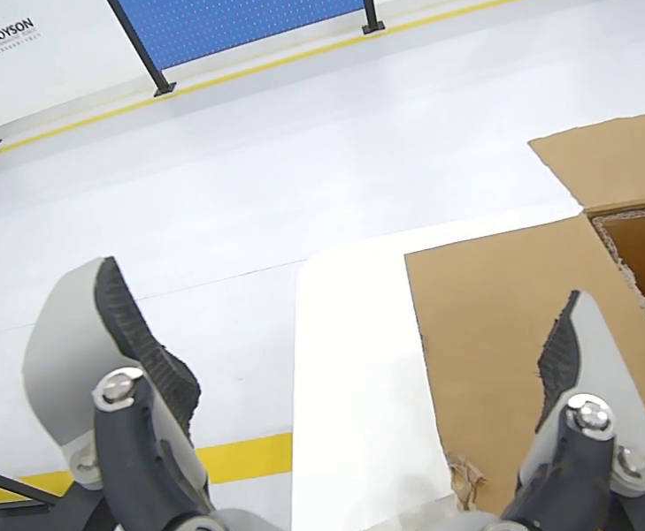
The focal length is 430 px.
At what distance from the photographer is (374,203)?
157.9 cm

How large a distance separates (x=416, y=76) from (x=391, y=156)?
2.254 ft

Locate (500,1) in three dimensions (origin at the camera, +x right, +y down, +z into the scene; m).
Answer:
(1.082, -1.616, 2.494)

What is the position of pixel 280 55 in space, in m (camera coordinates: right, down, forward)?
(-0.268, -1.358, 2.748)

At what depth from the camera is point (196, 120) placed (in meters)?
2.415

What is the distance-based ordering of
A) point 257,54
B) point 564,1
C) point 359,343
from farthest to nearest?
point 257,54, point 564,1, point 359,343

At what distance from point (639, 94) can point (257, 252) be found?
1661 mm

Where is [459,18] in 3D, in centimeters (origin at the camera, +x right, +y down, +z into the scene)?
(81.9, -148.4, 247.5)

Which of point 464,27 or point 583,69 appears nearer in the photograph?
point 583,69

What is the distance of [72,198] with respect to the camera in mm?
2197

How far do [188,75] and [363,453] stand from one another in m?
2.998

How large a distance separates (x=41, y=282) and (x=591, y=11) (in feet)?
9.930

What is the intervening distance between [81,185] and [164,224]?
75.8cm

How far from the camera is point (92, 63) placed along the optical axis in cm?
274.4

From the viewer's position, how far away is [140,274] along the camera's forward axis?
5.478 feet

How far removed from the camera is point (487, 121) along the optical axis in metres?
1.746

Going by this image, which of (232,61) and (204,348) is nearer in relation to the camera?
(204,348)

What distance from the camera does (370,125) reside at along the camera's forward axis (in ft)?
6.372

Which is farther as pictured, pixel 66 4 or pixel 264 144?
pixel 66 4

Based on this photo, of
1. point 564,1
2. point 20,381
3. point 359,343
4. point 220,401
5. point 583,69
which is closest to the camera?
point 359,343

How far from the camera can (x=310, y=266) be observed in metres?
0.544

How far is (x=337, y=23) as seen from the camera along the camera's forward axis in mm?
2692

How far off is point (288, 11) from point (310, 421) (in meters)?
2.779
